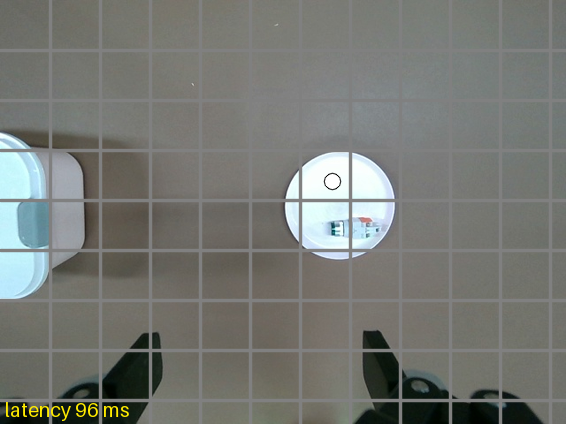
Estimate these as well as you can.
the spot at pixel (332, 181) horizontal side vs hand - Right.
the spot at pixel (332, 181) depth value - 22.8 inches.
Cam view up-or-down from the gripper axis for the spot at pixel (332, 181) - Up.
